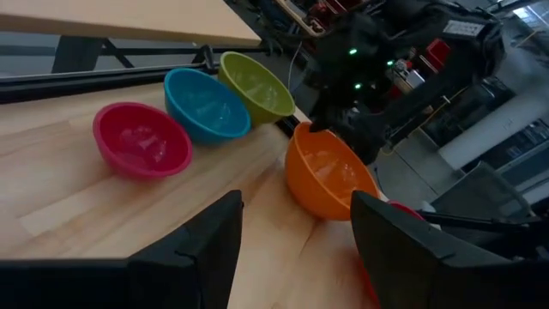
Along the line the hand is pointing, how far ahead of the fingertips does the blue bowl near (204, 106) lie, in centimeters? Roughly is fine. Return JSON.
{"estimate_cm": 39}
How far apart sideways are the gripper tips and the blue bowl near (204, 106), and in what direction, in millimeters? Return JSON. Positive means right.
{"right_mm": -138}
